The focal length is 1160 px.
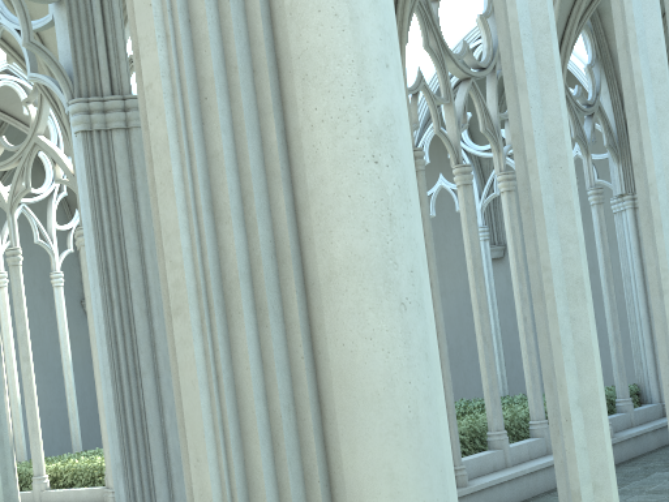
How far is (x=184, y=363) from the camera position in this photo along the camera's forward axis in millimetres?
2279

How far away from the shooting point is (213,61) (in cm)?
235

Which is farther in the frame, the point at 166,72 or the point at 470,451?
the point at 470,451

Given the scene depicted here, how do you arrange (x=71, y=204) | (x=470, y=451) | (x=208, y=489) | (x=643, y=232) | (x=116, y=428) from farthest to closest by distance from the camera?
(x=71, y=204) > (x=470, y=451) > (x=116, y=428) > (x=643, y=232) > (x=208, y=489)

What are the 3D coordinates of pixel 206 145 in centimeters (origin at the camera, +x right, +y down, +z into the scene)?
(-26, -21, 235)

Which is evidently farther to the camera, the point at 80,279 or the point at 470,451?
the point at 80,279

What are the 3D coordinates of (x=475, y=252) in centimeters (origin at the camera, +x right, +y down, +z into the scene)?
(170, 3, 1424)

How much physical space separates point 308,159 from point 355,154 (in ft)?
0.32

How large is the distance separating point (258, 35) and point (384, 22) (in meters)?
0.26

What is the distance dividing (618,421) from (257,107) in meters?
15.9

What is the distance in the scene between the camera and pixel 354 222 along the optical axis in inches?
92.2

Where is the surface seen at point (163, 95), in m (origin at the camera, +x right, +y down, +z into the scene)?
(-0.34, -0.31, 2.32)

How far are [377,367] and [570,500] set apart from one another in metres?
1.81

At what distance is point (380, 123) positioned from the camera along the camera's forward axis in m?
2.39

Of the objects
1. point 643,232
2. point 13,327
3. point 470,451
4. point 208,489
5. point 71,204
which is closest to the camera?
point 208,489

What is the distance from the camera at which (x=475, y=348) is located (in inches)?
1034

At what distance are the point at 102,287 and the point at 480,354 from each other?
21.7 ft

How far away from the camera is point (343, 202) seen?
7.70 ft

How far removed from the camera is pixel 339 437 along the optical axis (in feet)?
7.61

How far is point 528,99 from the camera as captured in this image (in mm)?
3964

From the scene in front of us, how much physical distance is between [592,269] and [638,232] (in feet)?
17.8

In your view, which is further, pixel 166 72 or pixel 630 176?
pixel 630 176

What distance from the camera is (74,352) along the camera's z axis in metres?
25.7
